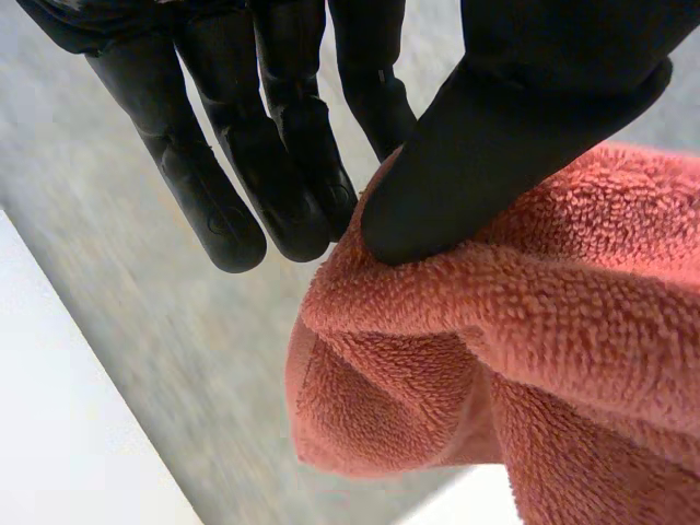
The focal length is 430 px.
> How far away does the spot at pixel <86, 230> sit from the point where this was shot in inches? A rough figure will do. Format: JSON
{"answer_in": 27}
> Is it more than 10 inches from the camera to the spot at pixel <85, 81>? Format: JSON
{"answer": true}
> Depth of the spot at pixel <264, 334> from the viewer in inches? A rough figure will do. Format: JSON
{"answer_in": 27}
